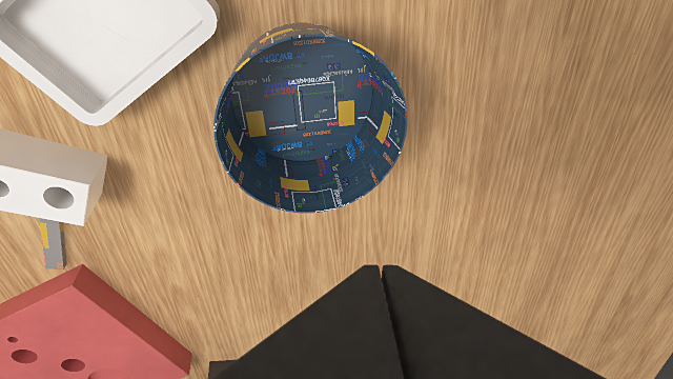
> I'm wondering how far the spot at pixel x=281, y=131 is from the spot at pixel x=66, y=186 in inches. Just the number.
5.2
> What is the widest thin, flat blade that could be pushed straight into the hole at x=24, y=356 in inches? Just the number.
0.7
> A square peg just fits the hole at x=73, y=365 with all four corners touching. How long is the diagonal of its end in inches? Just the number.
0.7
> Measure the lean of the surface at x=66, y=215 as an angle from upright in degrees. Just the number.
90
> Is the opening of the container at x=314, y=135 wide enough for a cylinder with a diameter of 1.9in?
Yes.
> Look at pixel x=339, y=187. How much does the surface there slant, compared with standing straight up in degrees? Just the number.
6
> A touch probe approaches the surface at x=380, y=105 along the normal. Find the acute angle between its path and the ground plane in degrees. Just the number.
7
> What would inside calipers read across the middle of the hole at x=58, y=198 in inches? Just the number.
0.6
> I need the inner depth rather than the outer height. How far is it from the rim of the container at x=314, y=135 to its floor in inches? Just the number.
2.1
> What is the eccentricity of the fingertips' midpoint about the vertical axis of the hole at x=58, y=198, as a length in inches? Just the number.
6.5
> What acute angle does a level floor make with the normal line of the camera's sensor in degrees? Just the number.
55
